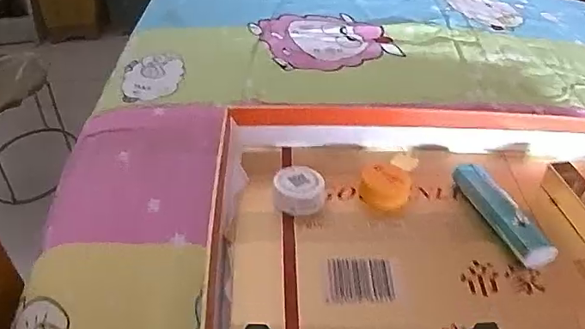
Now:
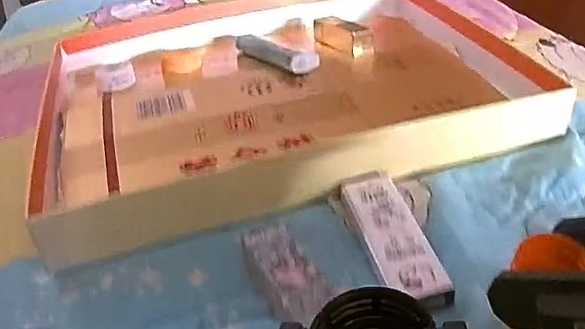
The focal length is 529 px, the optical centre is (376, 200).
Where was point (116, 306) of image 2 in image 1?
out of view
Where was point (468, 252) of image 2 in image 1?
out of view
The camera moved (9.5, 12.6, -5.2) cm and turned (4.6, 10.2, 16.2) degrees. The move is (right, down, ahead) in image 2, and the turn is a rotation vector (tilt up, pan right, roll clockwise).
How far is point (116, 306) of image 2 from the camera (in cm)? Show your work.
Match in image 1: out of view, so can't triangulate
Depth: about 19.9 cm
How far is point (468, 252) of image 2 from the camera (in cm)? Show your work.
Match in image 1: out of view, so can't triangulate
Depth: about 23.0 cm
